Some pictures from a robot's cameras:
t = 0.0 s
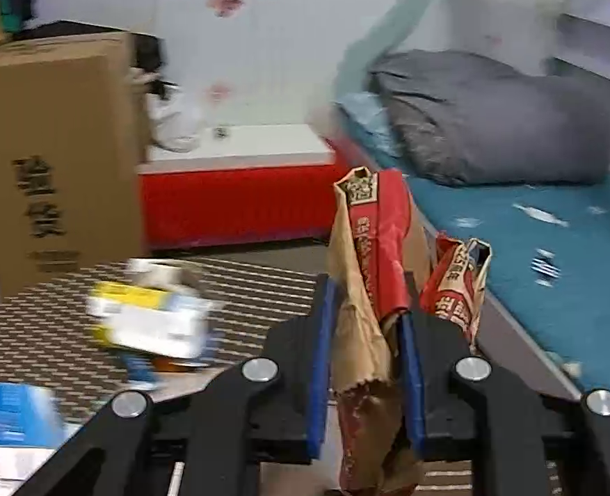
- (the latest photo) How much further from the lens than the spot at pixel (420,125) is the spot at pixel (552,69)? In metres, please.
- 0.57 m
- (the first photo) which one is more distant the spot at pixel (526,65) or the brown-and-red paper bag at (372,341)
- the spot at pixel (526,65)
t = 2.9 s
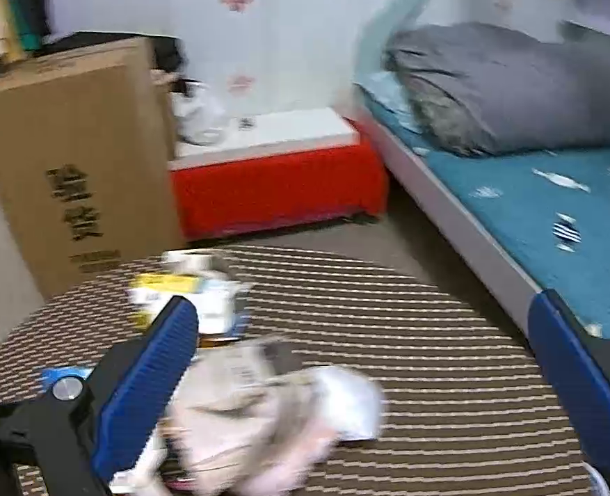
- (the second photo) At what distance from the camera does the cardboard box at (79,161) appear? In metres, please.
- 0.93 m
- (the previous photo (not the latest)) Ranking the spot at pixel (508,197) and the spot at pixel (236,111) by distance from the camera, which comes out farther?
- the spot at pixel (236,111)
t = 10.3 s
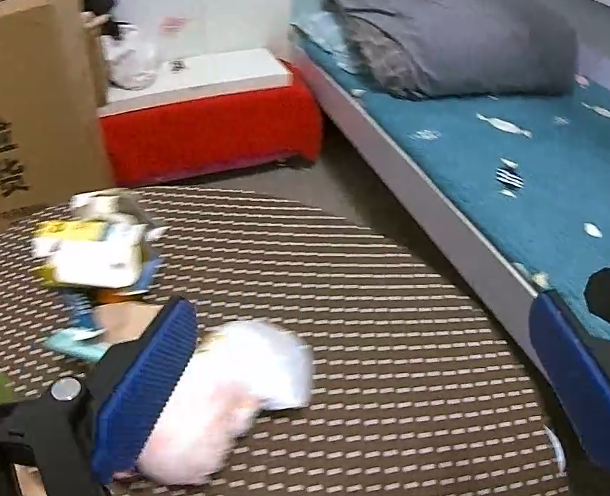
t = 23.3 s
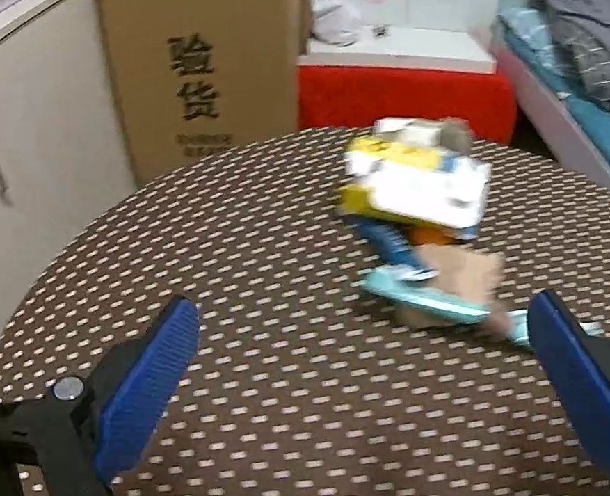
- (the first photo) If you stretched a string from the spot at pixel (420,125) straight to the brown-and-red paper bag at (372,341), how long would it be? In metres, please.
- 1.24 m
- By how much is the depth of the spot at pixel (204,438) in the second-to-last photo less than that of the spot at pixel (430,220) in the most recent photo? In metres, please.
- 0.05 m
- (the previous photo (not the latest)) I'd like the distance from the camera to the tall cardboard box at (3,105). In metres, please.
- 0.76 m
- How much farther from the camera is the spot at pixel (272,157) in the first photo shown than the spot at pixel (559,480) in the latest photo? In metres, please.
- 1.27 m
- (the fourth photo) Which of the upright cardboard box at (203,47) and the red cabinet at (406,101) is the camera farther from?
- the red cabinet
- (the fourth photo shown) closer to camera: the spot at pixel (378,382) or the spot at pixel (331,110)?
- the spot at pixel (378,382)
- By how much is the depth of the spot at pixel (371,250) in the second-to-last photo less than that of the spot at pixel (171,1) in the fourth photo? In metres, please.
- 0.39 m
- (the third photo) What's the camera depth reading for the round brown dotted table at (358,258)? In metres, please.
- 0.37 m
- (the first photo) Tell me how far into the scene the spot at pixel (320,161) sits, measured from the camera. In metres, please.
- 1.48 m
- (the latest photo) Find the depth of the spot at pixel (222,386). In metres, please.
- 0.23 m
